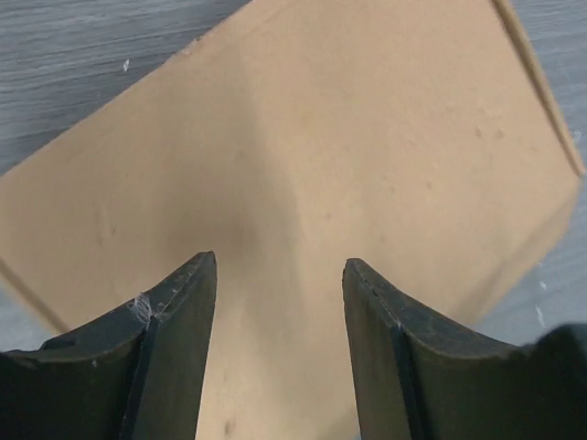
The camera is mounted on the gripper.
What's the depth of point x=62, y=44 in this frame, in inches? 8 inches
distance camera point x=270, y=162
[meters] 0.20 meters
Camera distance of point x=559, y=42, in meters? 0.31 meters
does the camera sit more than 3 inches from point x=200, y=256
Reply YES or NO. YES
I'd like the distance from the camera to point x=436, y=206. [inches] 9 inches
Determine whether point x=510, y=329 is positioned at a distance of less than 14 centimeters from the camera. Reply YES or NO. NO
